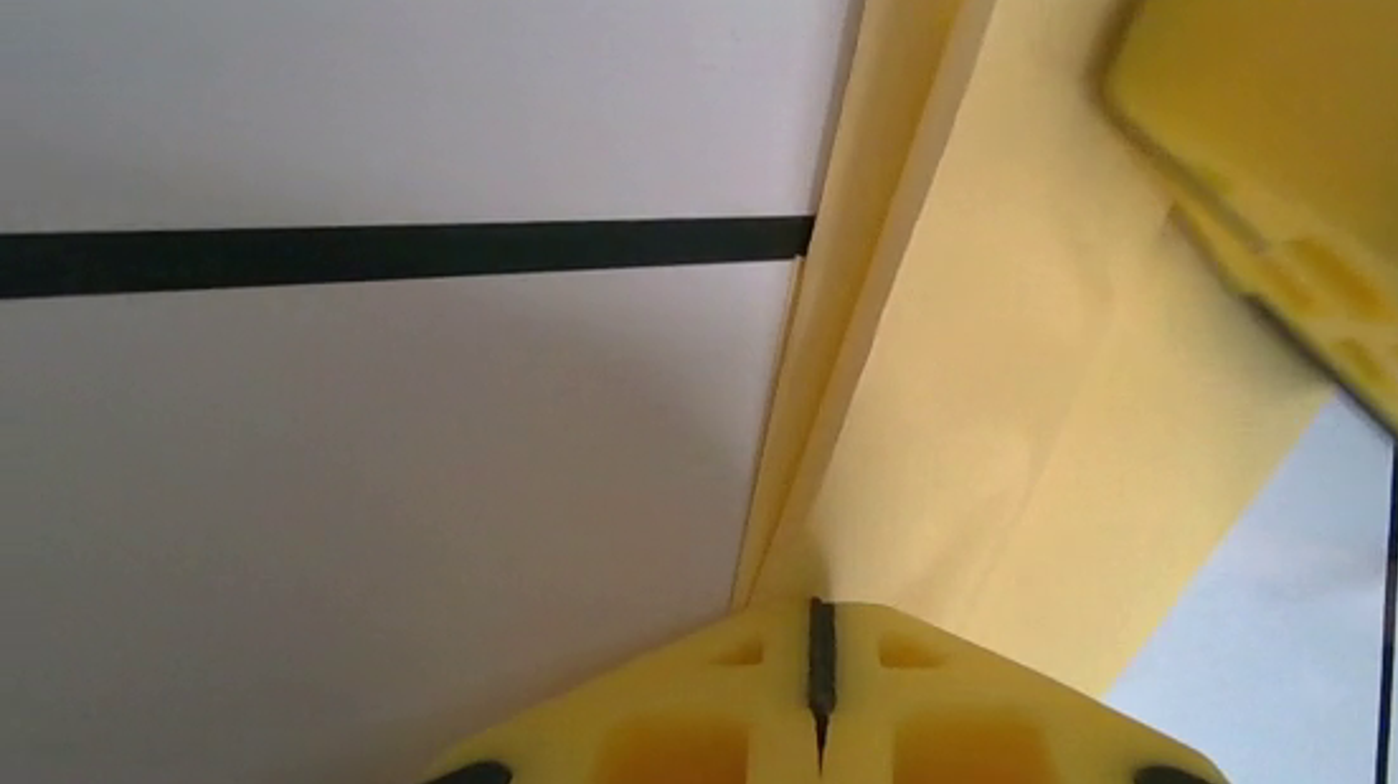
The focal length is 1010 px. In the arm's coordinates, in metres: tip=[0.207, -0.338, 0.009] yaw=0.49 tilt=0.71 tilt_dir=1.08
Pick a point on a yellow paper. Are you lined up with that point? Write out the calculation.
Yellow paper: at (1028, 409)
Spot straight below the gripper: (804, 642)
Offset right in the picture ≈ 0.029 m
Offset up in the picture ≈ 0.020 m
Picture right, in the arm's axes = (cos(yaw), sin(yaw)) = (cos(0.49), sin(0.49)) = (0.882, 0.471)
Picture up, in the arm's axes = (-sin(yaw), cos(yaw)) = (-0.471, 0.882)
Move = offset right * picture right + offset up * picture up = 0.029 * (0.882, 0.471) + 0.020 * (-0.471, 0.882) = (0.016, 0.031) m
New position = tip + move = (0.207, -0.338) + (0.016, 0.031) = (0.223, -0.307) m
Length of the move = sqrt(0.016^2 + 0.031^2) = 0.035 m
Lined up (within 0.02 m)? 0.035 >= 0.02, so no
